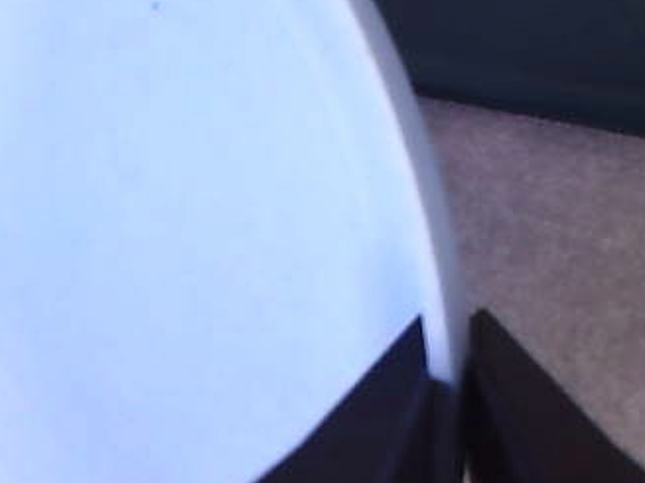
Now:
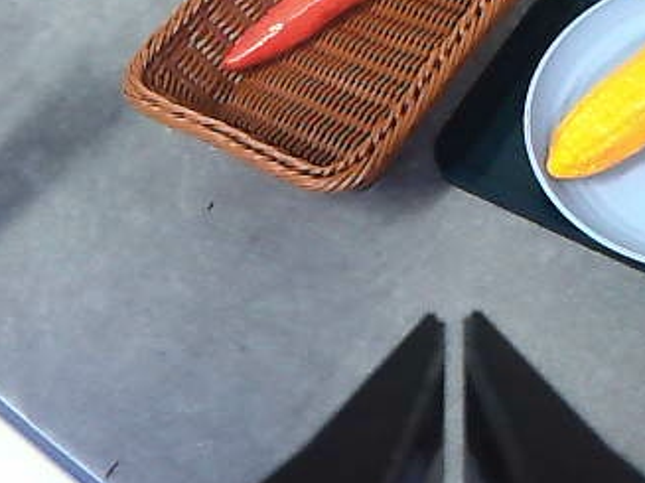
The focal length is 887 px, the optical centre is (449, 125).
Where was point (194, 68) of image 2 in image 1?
out of view
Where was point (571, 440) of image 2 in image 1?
on the gripper
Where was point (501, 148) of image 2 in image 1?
out of view
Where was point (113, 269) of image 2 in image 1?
out of view
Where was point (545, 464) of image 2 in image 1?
on the gripper
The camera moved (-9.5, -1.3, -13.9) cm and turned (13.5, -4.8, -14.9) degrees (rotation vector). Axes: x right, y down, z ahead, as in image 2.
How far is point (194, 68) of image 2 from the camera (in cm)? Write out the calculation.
In image 1: out of view, so can't triangulate
Depth by eye ≈ 56.7 cm
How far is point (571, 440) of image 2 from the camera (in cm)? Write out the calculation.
In image 1: it moves with the camera, so can't triangulate
Depth by eye ≈ 8.5 cm
